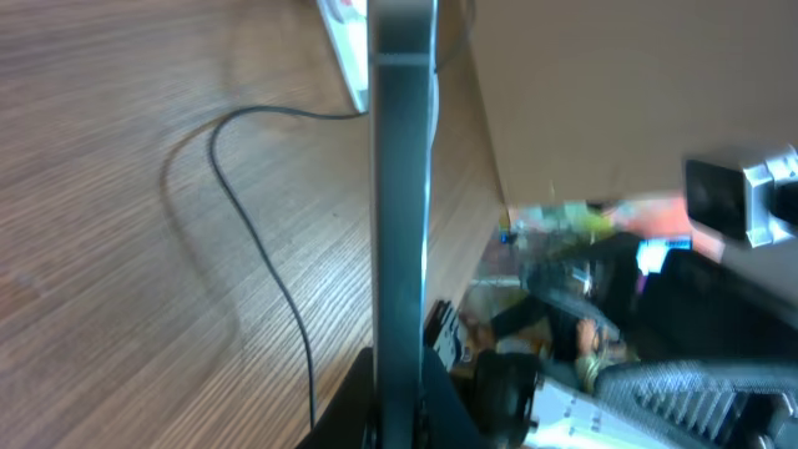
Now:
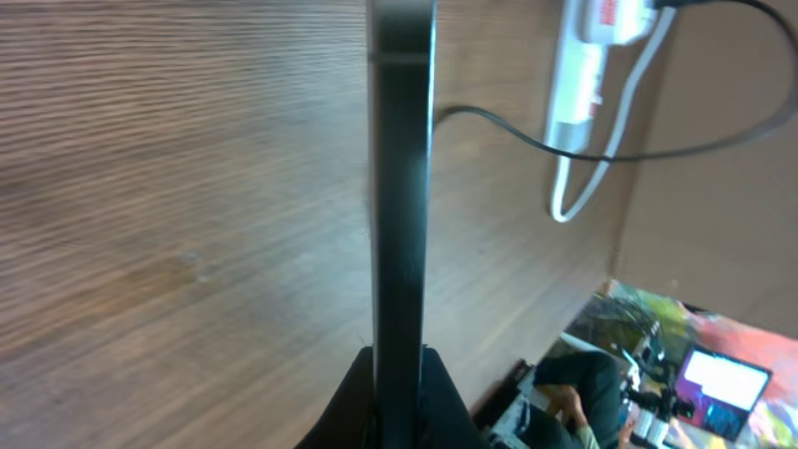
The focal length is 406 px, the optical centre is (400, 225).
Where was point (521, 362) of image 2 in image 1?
[439, 302]
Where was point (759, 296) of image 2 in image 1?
[612, 171]
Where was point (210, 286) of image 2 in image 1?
[56, 298]
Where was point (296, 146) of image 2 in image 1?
[90, 172]
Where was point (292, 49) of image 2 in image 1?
[50, 101]
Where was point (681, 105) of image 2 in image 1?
[488, 44]
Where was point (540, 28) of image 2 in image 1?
[299, 23]
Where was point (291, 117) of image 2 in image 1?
[74, 152]
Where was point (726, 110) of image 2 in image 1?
[520, 35]
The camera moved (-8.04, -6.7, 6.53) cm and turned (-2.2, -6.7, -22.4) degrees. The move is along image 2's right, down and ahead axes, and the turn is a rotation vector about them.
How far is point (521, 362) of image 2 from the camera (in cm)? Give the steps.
In image 1: (439, 302)
Lens distortion: small
With the camera's turn undone = (439, 302) rotated by (2.2, 6.7, 22.4) degrees = (456, 306)
Shift in x = 456 - 521 = -65 px
Pixels from centre = 456 - 400 = 56 px
Depth = (focal length × move right - pixels from centre × move ahead) / shift = (406 × (-8.04) - 56 × 6.53) / (-65) = (-3264.24 - 365.68) / (-65) = -3629.92 / (-65) = 55.8 cm
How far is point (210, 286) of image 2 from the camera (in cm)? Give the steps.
In image 1: (56, 298)
Lens distortion: small
With the camera's turn undone = (56, 298) rotated by (2.2, 6.7, 22.4) degrees = (131, 161)
Shift in y = 161 - 286 = -125 px
Pixels from centre = 161 - 225 = -64 px
Depth = (focal length × move down - pixels from centre × move ahead) / shift = (406 × (-6.7) - (-64) × 6.53) / (-125) = (-2720.2 - (-417.92)) / (-125) = -2302.28 / (-125) = 18.4 cm
